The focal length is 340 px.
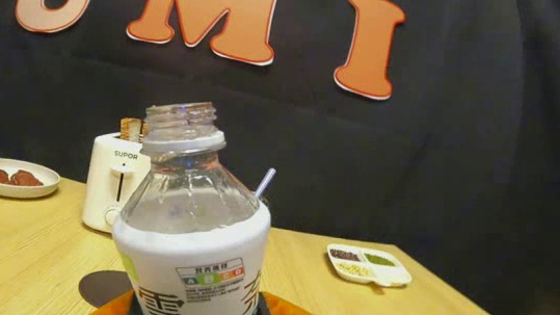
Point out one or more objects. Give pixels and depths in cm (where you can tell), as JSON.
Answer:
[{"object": "divided dish", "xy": [369, 265], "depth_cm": 53.5}, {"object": "dark round coaster", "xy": [104, 286]}, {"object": "bottle", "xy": [195, 287], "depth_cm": 9.4}, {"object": "white toaster", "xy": [113, 180], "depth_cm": 41.1}]

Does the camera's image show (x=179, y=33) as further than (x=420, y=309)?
Yes

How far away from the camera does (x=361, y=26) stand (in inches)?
29.01

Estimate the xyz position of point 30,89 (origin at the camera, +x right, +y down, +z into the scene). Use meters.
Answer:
(-0.563, -0.183, 0.616)

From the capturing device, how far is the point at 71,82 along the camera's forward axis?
632 millimetres

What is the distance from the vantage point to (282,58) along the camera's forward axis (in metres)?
0.703

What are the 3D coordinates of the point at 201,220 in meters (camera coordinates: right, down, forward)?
(-0.022, 0.021, 0.094)

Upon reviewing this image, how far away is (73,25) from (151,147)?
2.483ft

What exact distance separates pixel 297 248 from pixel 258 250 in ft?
1.642

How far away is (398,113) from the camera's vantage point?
0.767 metres

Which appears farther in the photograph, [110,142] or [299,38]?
[299,38]

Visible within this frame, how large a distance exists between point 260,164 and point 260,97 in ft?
0.530

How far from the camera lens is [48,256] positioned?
1.005 feet

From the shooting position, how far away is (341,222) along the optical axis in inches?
30.11

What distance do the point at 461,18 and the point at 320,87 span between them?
1.799 ft

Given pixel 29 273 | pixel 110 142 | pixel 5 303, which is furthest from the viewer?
pixel 110 142

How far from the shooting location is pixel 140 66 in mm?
650

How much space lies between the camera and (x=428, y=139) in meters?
0.788
